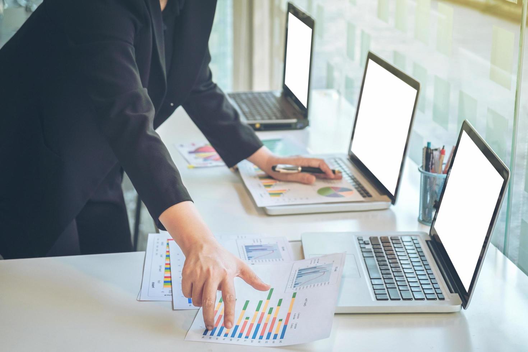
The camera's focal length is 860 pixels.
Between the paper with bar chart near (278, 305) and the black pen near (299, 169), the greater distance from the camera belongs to the black pen.
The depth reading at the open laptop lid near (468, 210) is one hundred thirty-seven centimetres.
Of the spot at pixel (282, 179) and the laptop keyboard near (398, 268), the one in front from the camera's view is the laptop keyboard near (398, 268).
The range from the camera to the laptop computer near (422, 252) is one hundred forty-seven centimetres.
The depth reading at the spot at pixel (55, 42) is one hundred fifty-three centimetres.
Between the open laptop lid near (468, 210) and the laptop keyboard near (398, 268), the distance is fifteen centimetres.
